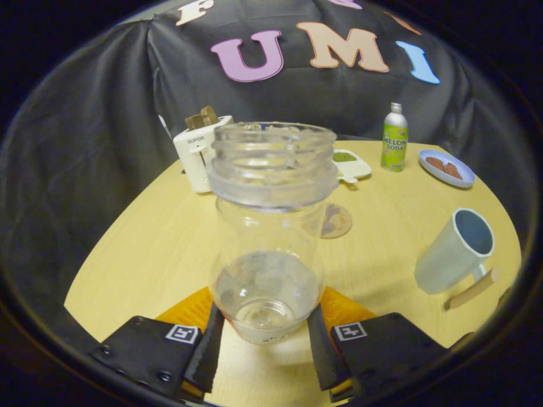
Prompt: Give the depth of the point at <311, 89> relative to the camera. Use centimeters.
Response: The point at <311, 89> sits about 56.6 centimeters away.

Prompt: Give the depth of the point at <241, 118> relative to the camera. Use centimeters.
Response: The point at <241, 118> sits about 68.7 centimeters away.

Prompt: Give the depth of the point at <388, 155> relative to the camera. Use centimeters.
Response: The point at <388, 155> sits about 36.7 centimeters away.

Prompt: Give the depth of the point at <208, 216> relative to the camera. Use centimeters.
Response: The point at <208, 216> sits about 34.2 centimeters away.

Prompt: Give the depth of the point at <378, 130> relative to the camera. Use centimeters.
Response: The point at <378, 130> sits about 61.4 centimeters away.

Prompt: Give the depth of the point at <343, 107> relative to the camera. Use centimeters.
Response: The point at <343, 107> sits about 59.0 centimeters away.

